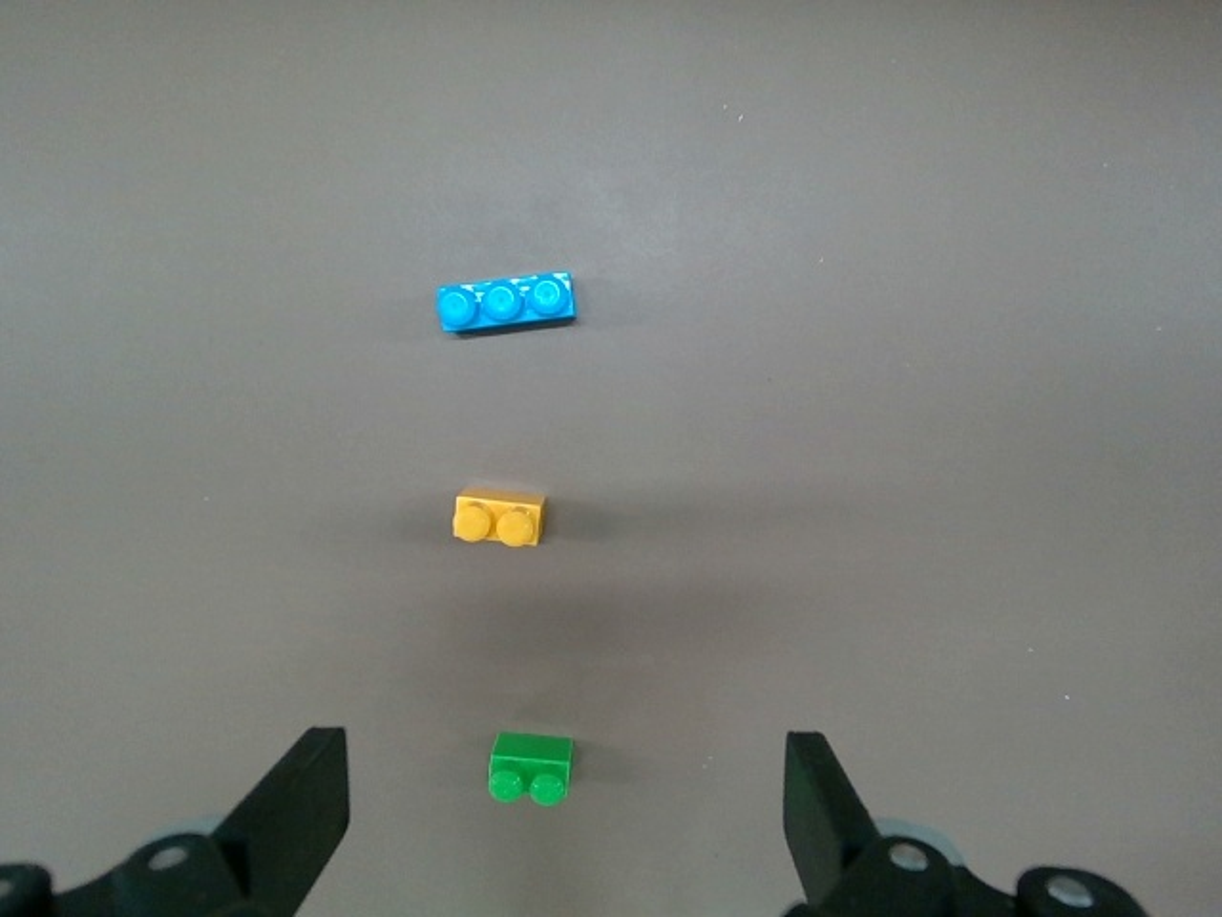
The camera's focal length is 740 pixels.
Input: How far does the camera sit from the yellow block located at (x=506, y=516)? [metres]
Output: 0.535 metres from the camera.
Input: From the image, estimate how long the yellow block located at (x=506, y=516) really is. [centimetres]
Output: Looks like 6.3 centimetres.
